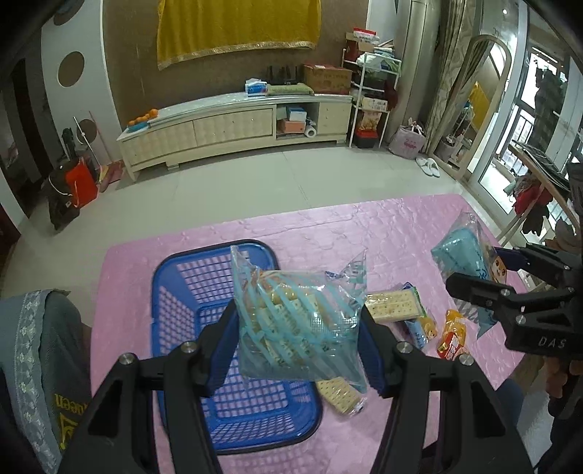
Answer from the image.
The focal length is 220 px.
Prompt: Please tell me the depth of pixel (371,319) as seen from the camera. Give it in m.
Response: 0.09 meters

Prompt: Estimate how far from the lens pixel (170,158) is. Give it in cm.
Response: 125 centimeters

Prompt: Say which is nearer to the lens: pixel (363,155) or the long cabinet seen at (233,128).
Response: The long cabinet seen at (233,128)

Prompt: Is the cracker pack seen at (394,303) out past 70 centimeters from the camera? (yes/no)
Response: No

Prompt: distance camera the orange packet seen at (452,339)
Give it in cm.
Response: 32 centimeters

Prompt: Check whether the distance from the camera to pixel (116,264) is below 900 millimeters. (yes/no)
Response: Yes

